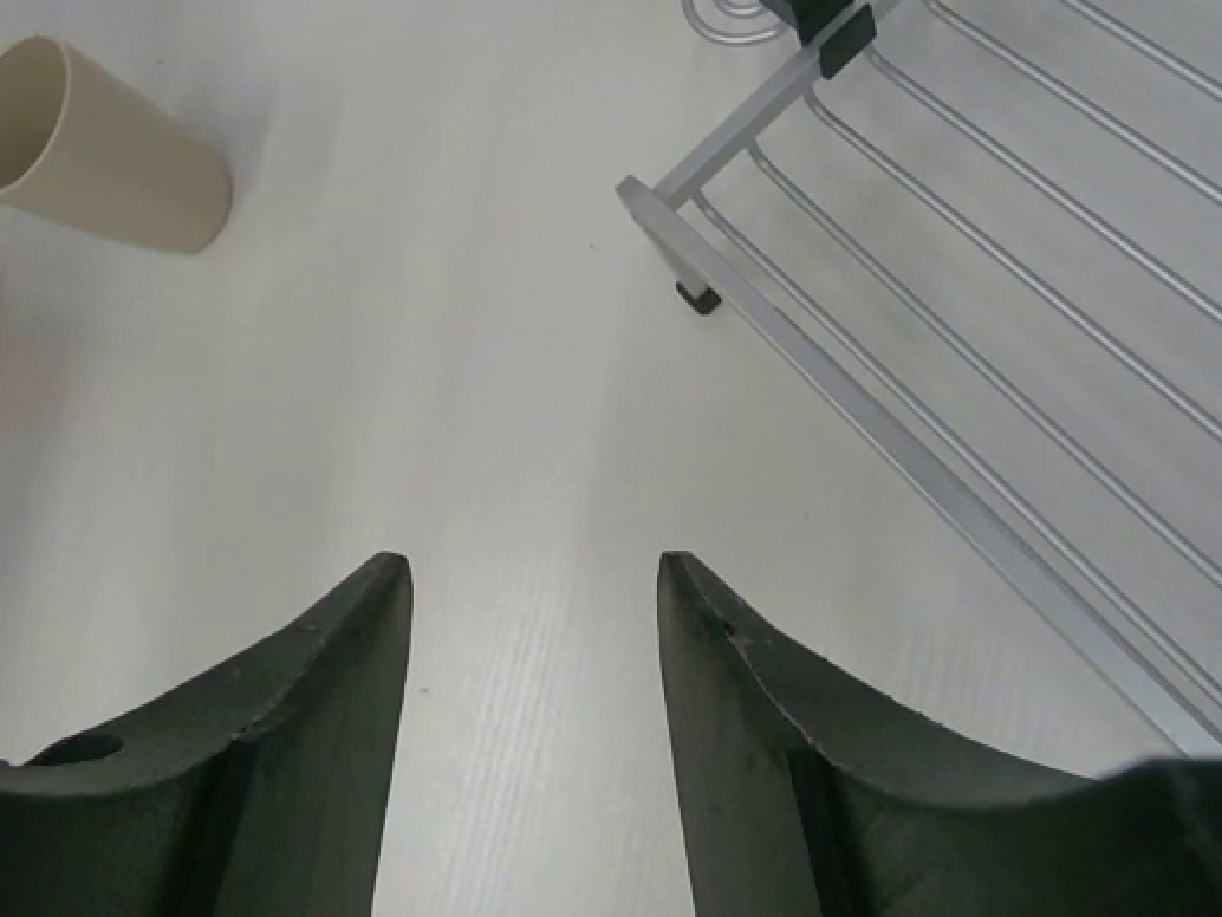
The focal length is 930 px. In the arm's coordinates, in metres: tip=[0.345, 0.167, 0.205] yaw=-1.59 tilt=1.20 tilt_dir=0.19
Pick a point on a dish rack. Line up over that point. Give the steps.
Dish rack: pixel (1019, 237)
Going straight down, the gripper lands at: (797, 641)
Offset right in the picture ≈ 0.083 m
Offset up in the picture ≈ 0.129 m
Picture right, in the arm's axes = (cos(yaw), sin(yaw)) = (cos(-1.59), sin(-1.59)) = (-0.019, -1.000)
Picture up, in the arm's axes = (-sin(yaw), cos(yaw)) = (1.000, -0.019)
Move = offset right × picture right + offset up × picture up = 0.083 × (-0.019, -1.000) + 0.129 × (1.000, -0.019) = (0.127, -0.085) m
Goal = tip + move = (0.345, 0.167) + (0.127, -0.085) = (0.472, 0.082) m
Length of the move = √(0.127² + (-0.085)²) = 0.153 m
Lined up before moving (within 0.02 m)? 0.153 ≥ 0.02, so no
